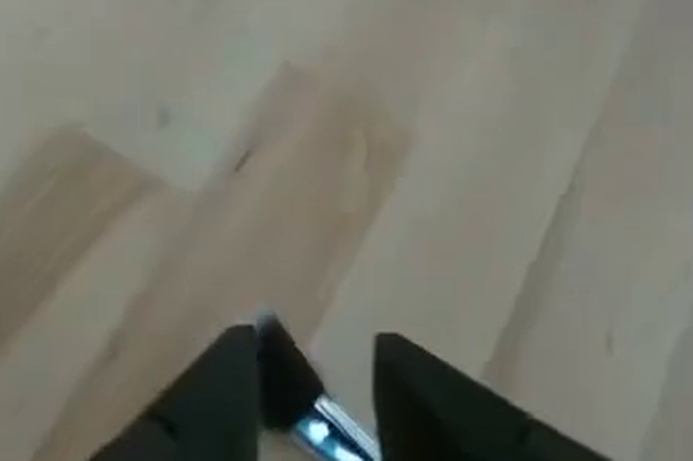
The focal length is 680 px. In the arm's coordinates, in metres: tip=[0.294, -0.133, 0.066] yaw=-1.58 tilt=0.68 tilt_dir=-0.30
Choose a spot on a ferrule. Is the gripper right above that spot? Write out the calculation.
Ferrule: at (335, 445)
Spot straight below the gripper: (248, 390)
Offset right in the picture ≈ 0.019 m
Offset up in the picture ≈ -0.013 m
Picture right, in the arm's axes = (cos(yaw), sin(yaw)) = (cos(-1.58), sin(-1.58)) = (-0.009, -1.000)
Picture up, in the arm's axes = (-sin(yaw), cos(yaw)) = (1.000, -0.009)
Move = offset right · picture right + offset up · picture up = 0.019 · (-0.009, -1.000) + (-0.013) · (1.000, -0.009) = (-0.013, -0.019) m
Goal = tip + move = (0.294, -0.133) + (-0.013, -0.019) = (0.281, -0.152) m
Distance to move = √((-0.013)² + (-0.019)²) = 0.023 m
Lined up (within 0.02 m)? 0.023 ≥ 0.02, so no
